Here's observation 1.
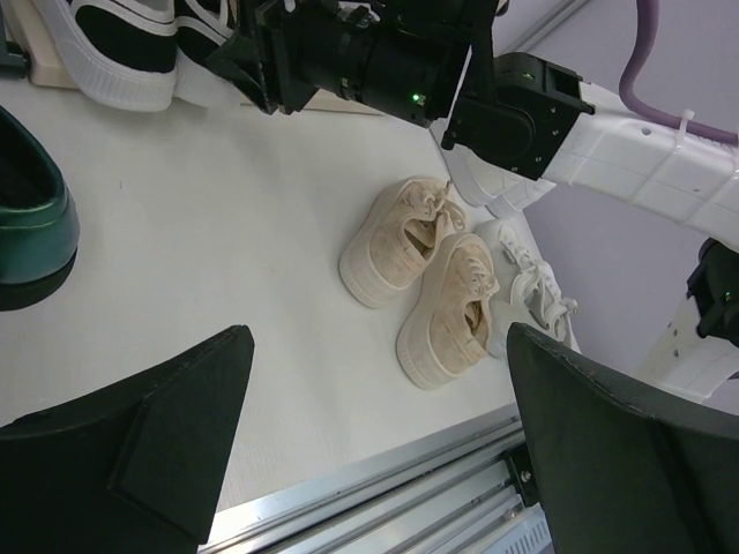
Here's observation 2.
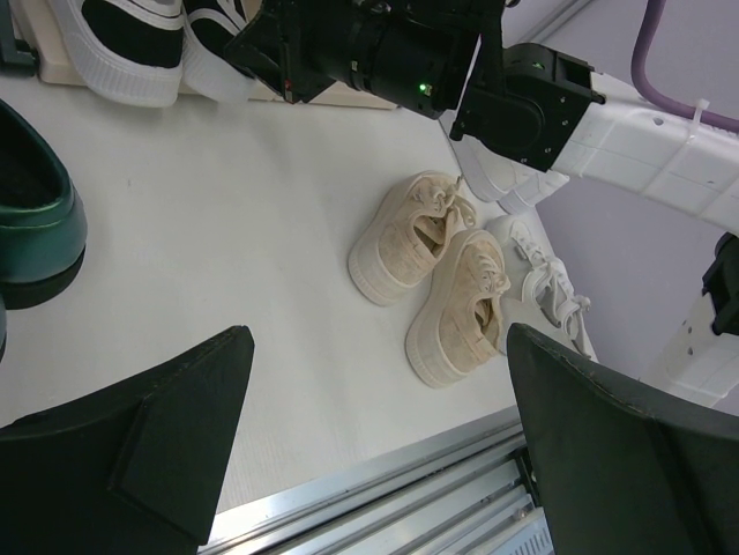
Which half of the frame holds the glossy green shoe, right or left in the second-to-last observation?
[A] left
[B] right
[A]
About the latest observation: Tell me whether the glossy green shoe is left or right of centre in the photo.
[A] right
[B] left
[B]
